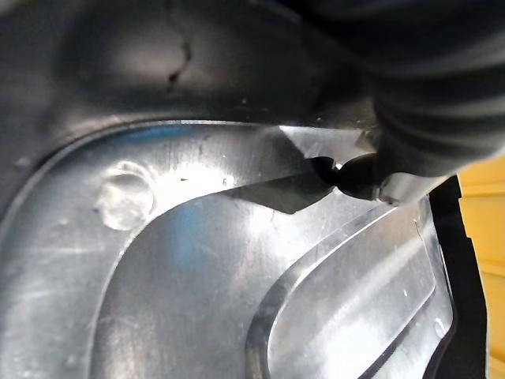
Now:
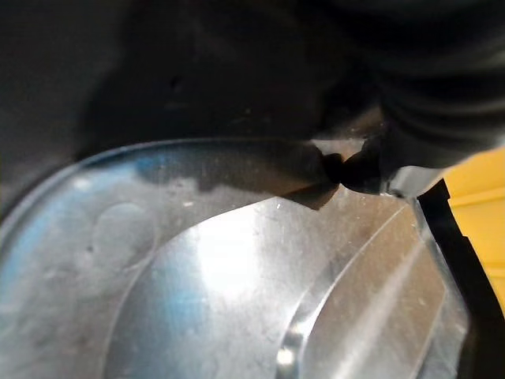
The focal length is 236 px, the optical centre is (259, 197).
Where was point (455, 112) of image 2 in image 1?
on the gripper
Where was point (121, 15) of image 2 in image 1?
out of view
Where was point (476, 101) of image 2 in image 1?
on the gripper
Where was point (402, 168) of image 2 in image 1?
on the gripper
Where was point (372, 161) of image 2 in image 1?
on the gripper
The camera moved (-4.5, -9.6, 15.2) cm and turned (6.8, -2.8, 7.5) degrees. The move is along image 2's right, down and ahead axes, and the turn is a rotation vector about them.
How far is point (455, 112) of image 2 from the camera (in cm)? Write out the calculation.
Match in image 1: it moves with the camera, so can't triangulate
Estimated depth ≈ 4.4 cm
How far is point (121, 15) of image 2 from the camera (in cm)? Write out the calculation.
Match in image 1: out of view, so can't triangulate
Estimated depth ≈ 4.2 cm
